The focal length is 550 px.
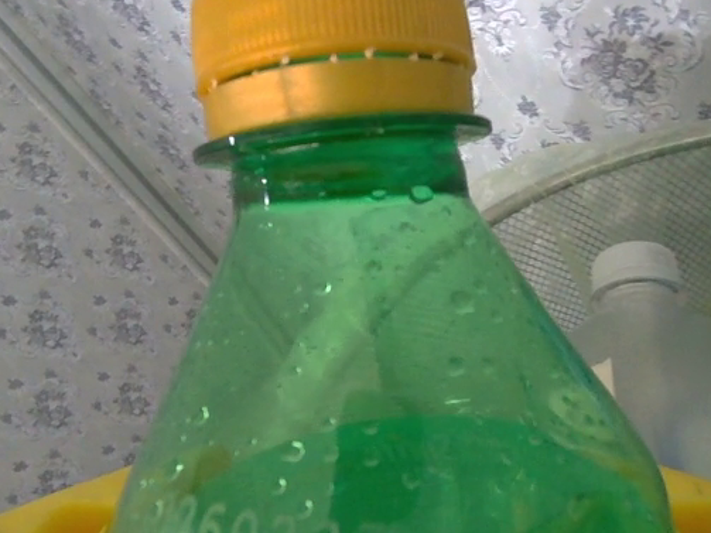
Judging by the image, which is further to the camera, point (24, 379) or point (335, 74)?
point (24, 379)

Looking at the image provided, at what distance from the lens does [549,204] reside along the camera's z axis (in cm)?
22.6

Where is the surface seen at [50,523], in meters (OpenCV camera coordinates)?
(-0.038, 0.032, 0.071)

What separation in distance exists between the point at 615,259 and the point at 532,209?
0.04 meters

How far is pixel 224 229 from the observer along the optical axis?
65.9cm

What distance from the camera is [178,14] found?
1.355 ft

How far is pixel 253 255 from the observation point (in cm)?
6.7

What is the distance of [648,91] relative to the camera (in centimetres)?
25.5

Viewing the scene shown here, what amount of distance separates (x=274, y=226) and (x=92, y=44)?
21.14 inches

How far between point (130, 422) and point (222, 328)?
67.9 cm

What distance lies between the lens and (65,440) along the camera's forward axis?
2.041 feet

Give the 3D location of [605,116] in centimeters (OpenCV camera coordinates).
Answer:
(13.0, -7.8, 27.7)

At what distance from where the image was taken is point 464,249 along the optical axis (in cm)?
6.7

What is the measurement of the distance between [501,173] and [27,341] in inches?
21.85

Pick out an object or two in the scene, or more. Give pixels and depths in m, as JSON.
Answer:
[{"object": "green bottle", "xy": [390, 410], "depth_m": 0.056}]

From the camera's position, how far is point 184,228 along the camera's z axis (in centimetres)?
68.1

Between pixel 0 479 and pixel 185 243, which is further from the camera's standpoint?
pixel 185 243

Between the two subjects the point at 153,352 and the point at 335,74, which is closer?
the point at 335,74
